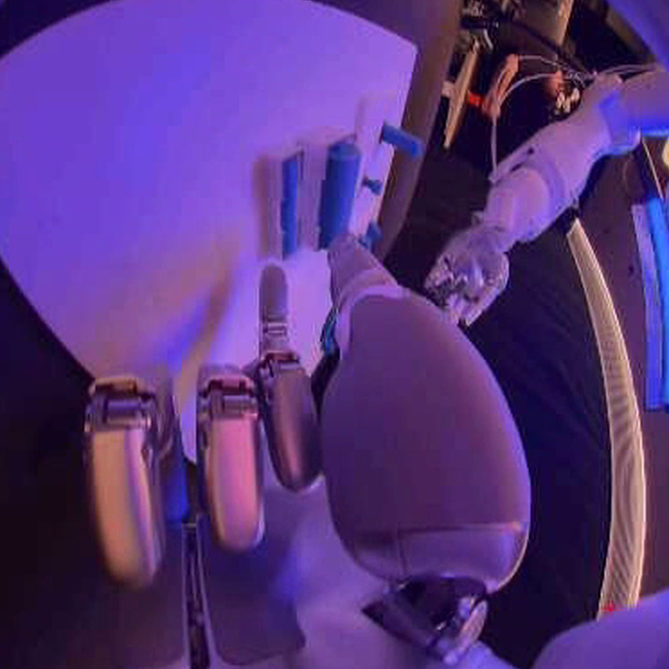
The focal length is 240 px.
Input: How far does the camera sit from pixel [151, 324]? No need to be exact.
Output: 0.09 m
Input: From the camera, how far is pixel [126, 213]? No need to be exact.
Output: 0.06 m
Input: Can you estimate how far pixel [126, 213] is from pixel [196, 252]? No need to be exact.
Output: 0.04 m
